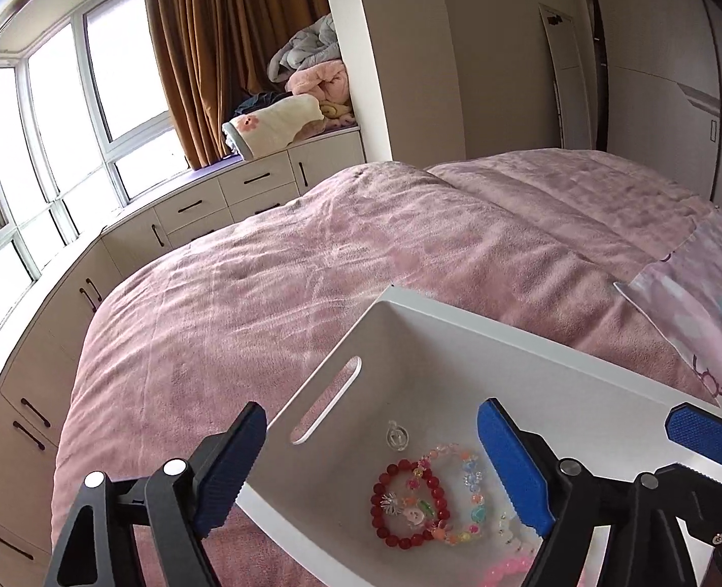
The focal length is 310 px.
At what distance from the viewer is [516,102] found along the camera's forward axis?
1305 mm

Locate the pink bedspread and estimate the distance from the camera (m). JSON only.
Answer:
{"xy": [315, 256], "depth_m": 0.470}

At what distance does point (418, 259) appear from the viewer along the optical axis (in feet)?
1.245

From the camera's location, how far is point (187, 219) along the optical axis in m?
1.337

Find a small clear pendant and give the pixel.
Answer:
(398, 436)

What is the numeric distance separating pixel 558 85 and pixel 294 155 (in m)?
1.585

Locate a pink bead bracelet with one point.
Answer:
(498, 586)

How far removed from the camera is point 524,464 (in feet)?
0.220

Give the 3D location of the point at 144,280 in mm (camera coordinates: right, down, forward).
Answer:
(-444, -38, 530)

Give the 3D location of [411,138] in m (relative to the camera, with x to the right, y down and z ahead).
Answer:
(0.207, -0.662, 1.203)

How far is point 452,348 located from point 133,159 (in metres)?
2.268

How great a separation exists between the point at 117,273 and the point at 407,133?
155.4 centimetres

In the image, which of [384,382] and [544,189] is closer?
[384,382]

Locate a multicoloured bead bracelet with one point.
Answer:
(468, 490)

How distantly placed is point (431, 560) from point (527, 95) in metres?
1.941

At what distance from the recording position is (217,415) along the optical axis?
11.12 inches

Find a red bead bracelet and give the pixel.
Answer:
(407, 505)

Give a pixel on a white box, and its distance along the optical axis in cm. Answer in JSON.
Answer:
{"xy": [417, 348], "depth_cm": 24.0}

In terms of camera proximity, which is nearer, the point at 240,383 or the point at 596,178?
the point at 240,383

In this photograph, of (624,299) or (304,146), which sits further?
(304,146)

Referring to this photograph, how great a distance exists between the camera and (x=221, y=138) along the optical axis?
4.952 ft

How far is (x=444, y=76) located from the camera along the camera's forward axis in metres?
1.073

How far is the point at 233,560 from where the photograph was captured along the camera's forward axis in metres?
0.167
